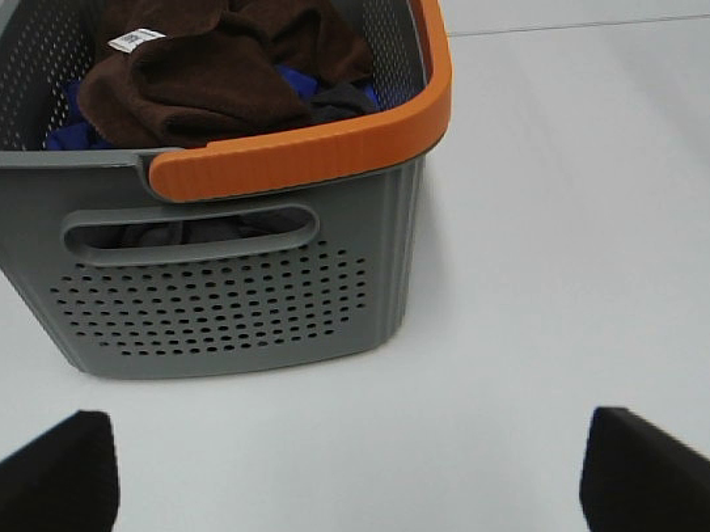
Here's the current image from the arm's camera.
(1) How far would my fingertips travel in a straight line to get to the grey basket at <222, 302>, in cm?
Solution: 24.9 cm
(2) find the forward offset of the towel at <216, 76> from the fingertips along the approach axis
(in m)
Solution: 0.342 m
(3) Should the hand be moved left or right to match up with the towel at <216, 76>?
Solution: Left
